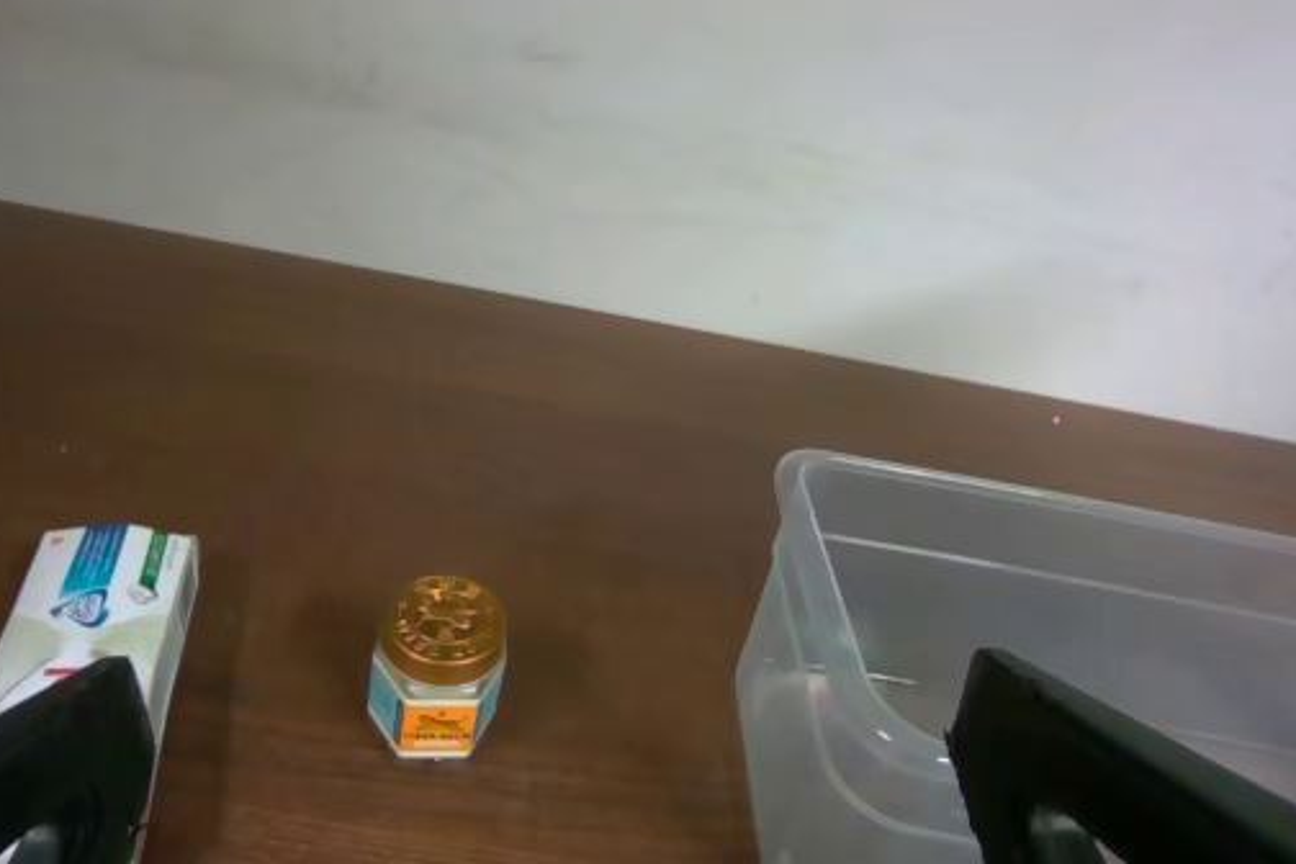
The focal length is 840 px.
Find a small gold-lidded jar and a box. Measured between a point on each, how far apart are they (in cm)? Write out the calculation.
Small gold-lidded jar: at (441, 649), depth ~ 25.4 cm
Box: at (109, 590), depth ~ 27.4 cm
Gap in the image plane ~ 11.3 cm
Depth gap = 27.4 - 25.4 = 2.0 cm
Distance = sqrt(gap in the image plane**2 + depth gap**2) = sqrt(11.3**2 + 2.0**2) = 11.5 cm
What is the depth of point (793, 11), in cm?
52.5
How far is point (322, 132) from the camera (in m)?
0.574
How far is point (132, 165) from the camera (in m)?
0.590
